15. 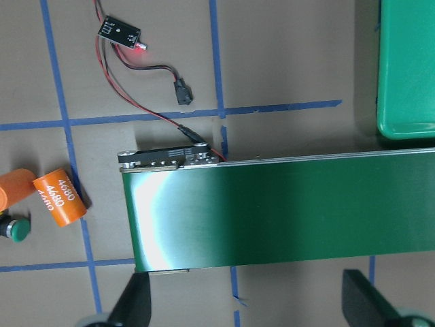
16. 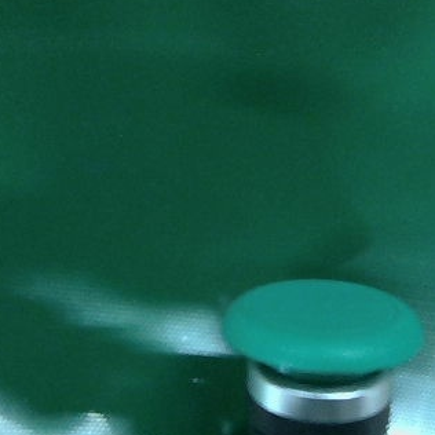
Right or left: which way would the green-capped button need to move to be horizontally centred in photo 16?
Left.

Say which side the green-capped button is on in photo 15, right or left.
Left.

